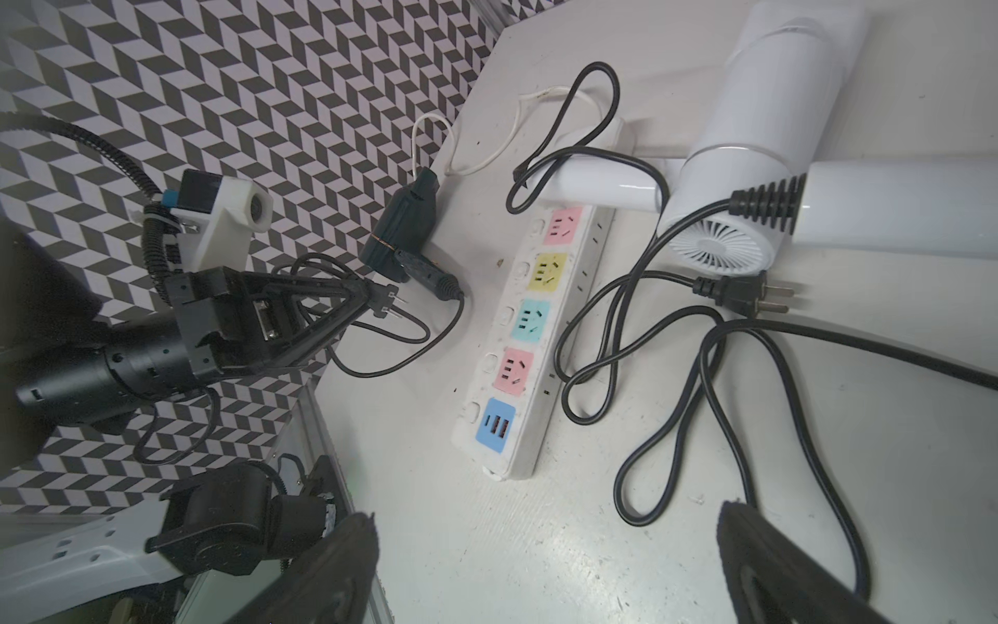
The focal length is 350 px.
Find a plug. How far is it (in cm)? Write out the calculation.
Position in the image: (739, 293)
Edges: (741, 276), (745, 316)
Size in the image = sqrt((745 - 741)**2 + (316 - 276)**2) = 40 px
Actual size ~ 2.3 cm
Distance = focal length * actual size / size in the image = 350 * 2.3 / 40 = 20.1 cm
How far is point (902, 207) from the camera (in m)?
0.133
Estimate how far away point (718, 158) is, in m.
0.188
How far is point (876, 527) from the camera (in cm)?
14.9
